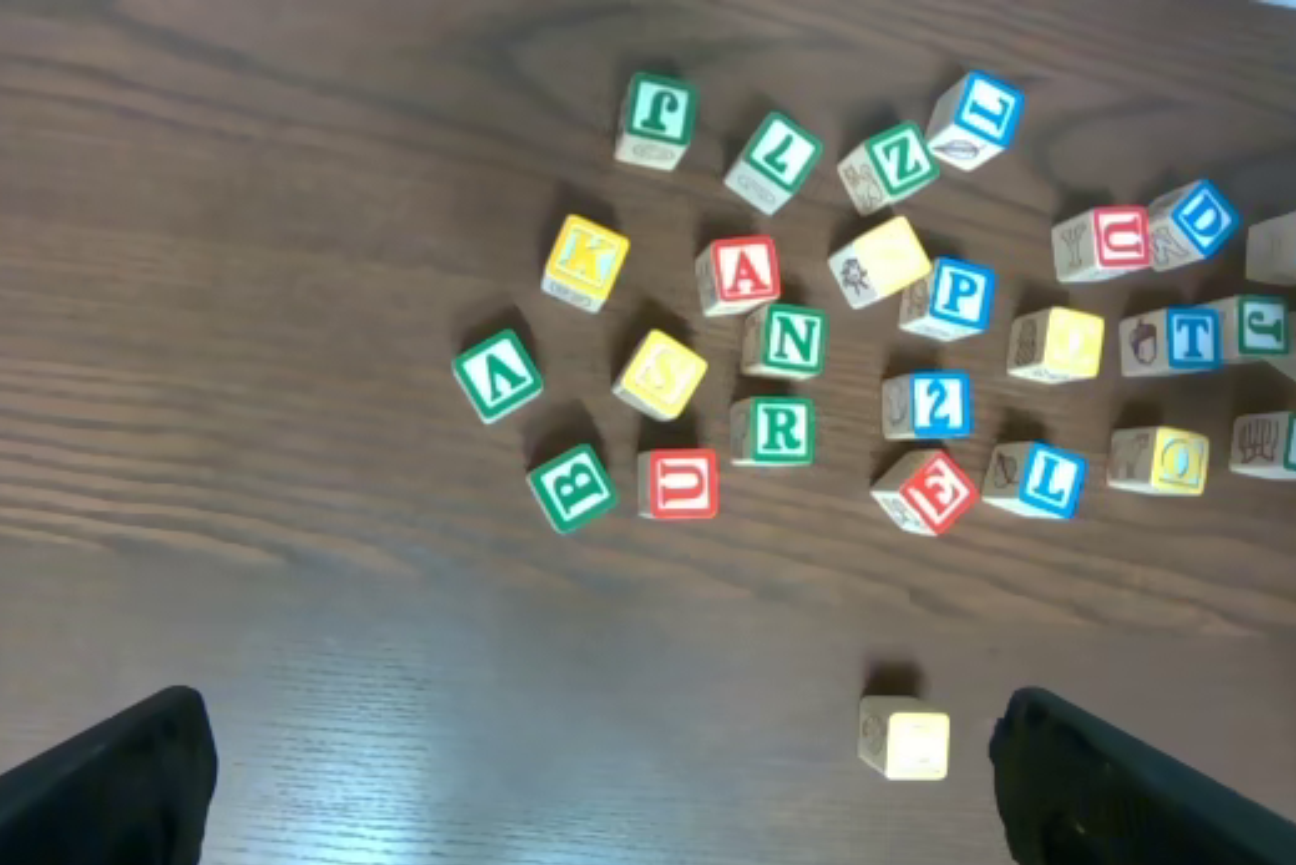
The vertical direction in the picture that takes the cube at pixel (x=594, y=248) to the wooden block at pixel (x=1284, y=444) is down.
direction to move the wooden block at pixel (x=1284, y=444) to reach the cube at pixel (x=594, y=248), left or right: left
